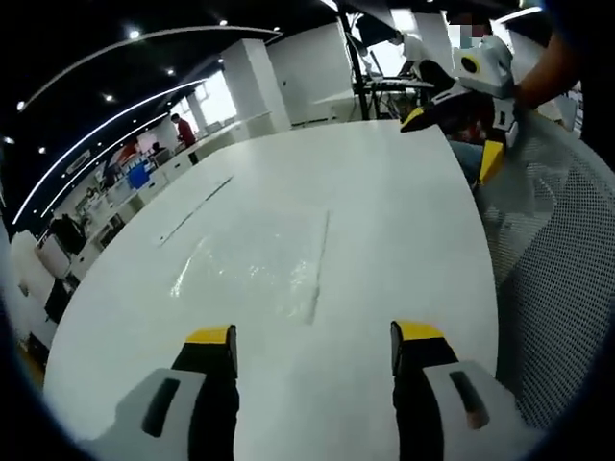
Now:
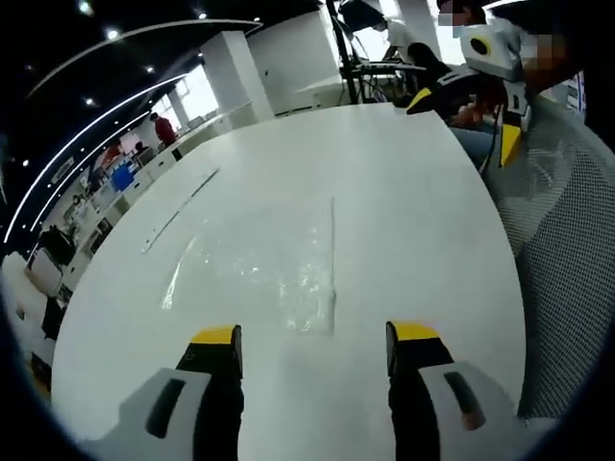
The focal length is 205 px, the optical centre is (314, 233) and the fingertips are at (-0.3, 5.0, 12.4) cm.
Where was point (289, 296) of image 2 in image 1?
[285, 292]
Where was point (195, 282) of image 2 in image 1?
[202, 277]
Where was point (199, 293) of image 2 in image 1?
[205, 286]
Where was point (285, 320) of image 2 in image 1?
[281, 316]
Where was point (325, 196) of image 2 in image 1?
[326, 206]
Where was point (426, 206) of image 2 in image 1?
[414, 217]
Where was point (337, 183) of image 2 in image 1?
[339, 195]
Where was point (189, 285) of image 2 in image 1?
[197, 280]
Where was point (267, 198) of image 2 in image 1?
[274, 206]
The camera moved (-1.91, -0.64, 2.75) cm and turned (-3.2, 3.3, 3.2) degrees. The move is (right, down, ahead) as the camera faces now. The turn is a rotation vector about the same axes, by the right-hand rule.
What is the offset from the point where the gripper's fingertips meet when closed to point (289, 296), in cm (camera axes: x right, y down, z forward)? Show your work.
In image 1: (285, 292)
Lens distortion: small
Corrected for the turn = (285, 292) rotated by (3.2, -3.3, -3.2) degrees = (276, 282)
Shift in y = 282 − 296 = -14 px
Pixels from centre = 282 − 233 = 49 px
Depth = (focal length × move down − pixels from centre × move ahead) / shift = (205 × (-0.64) − 49 × 2.75) / (-14) = (-131.2 − 134.75) / (-14) = -265.95 / (-14) = 19.0 cm
Right of the camera ≈ -2.4 cm
Down from the camera ≈ 6.1 cm
Offset = (right, down, depth) − fingertips = (-2.4, 6.1, 19.0) − (-0.3, 5.0, 12.4) = (-2.1, 1.1, 6.6) cm
If I closed now, would that point be between the fingertips? no
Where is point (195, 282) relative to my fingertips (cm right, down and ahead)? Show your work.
In image 1: (202, 277)
Lens distortion: too large to triangulate
Estimated depth ≈ 22.5 cm
Right of the camera ≈ -15.2 cm
Down from the camera ≈ 6.3 cm
Offset = (right, down, depth) − fingertips = (-15.2, 6.3, 22.5) − (-0.3, 5.0, 12.4) = (-14.9, 1.3, 10.1) cm
If I closed now, would that point be between the fingertips? no
